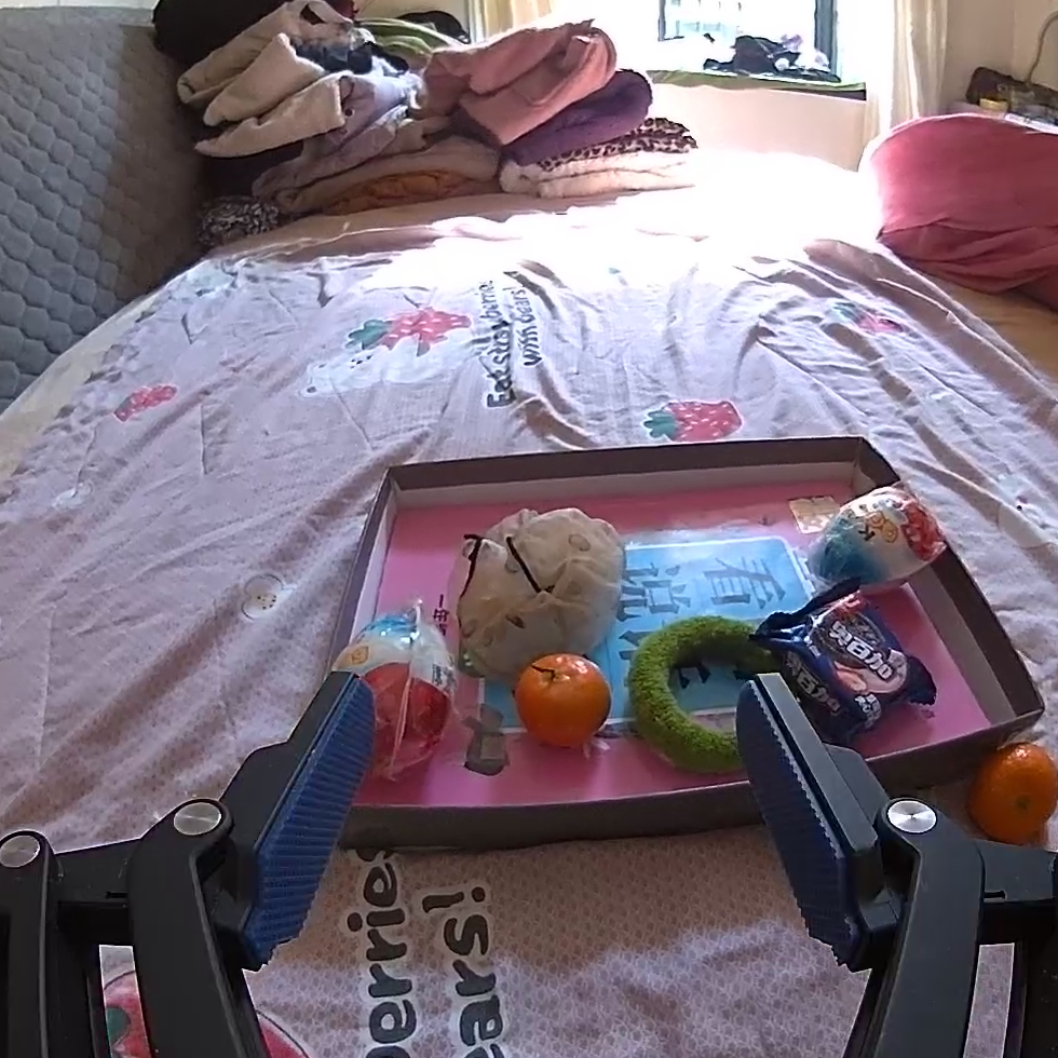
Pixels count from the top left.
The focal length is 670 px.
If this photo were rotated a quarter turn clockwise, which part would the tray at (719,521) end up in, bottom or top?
Bottom
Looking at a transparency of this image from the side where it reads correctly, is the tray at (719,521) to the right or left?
Right
